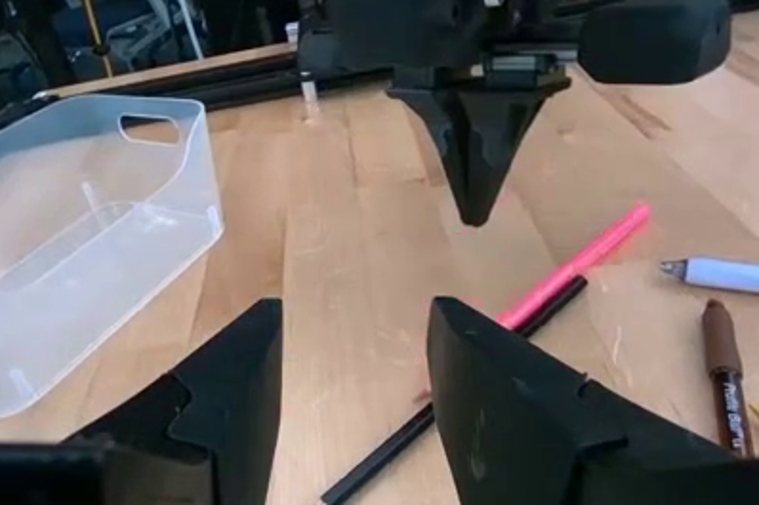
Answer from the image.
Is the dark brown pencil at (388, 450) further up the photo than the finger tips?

no

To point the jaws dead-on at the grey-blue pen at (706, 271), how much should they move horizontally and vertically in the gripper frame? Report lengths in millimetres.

right: 167 and down: 59

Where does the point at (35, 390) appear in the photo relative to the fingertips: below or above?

below

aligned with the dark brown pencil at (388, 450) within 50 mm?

no

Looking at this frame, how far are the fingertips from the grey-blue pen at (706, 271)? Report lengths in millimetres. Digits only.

232

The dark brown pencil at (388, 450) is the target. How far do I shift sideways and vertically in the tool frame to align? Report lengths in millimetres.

right: 22 and down: 107

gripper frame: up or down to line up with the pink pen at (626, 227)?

down

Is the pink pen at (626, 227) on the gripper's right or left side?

right

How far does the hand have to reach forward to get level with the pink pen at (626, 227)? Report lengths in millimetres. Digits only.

198

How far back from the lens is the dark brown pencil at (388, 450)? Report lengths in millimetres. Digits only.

233

